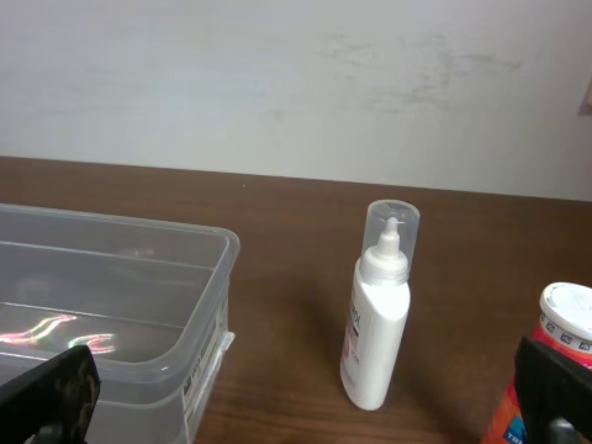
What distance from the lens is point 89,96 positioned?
599 millimetres

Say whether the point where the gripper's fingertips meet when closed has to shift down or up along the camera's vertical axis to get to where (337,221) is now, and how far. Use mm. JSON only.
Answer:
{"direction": "up", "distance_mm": 35}

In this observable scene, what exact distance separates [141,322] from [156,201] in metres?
0.241

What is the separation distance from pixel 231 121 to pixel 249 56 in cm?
9.8

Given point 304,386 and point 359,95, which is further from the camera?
point 359,95

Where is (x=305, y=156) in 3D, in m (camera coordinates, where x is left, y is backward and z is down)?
(-0.014, -0.617, -0.102)

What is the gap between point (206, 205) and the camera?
0.538 meters

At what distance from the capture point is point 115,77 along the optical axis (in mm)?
582

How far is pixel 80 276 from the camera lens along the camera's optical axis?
0.319 meters

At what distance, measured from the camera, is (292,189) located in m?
0.595

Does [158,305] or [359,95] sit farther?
[359,95]

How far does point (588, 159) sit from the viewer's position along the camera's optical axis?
0.584m

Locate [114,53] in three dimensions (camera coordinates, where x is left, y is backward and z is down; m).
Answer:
(0.261, -0.565, -0.241)

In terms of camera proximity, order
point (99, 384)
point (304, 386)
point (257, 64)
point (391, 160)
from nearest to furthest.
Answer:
point (99, 384) → point (304, 386) → point (257, 64) → point (391, 160)

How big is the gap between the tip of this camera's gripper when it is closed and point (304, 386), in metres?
0.216

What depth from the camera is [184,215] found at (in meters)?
0.510

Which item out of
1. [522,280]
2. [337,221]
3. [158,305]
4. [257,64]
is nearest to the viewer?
[158,305]

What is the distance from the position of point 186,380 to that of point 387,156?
1.563 feet

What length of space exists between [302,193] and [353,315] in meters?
0.350

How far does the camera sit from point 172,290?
0.314 metres

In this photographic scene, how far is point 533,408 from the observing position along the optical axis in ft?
0.269

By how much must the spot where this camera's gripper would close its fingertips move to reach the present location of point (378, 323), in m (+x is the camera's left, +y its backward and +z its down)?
(-0.050, -0.142, 0.026)

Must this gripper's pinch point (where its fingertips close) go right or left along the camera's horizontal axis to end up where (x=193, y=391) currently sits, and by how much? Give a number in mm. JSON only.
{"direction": "left", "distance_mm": 60}

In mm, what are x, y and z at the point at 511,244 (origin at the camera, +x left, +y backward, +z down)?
(-263, -490, 28)

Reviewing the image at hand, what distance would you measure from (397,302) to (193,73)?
1.547ft

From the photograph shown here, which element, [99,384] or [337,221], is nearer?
[99,384]

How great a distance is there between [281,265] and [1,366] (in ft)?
0.882
